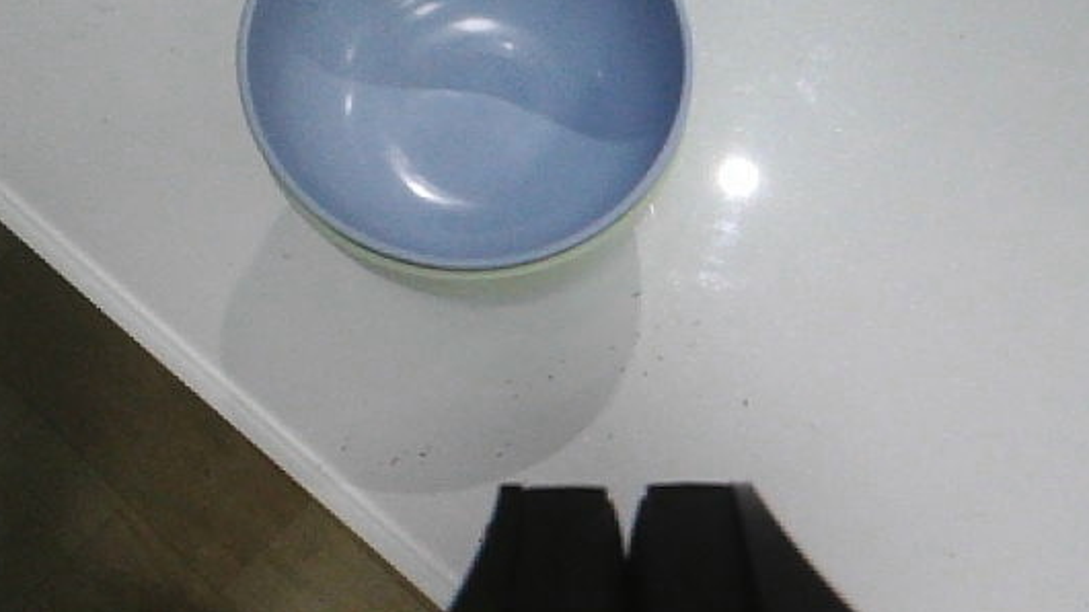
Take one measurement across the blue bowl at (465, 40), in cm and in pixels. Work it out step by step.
Actual span ≈ 13.5 cm
Edge pixels: (239, 64), (687, 64)
Span in pixels = 687 - 239 = 448 px
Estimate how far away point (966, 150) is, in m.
0.387
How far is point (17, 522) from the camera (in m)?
1.061
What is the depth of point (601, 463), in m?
0.330
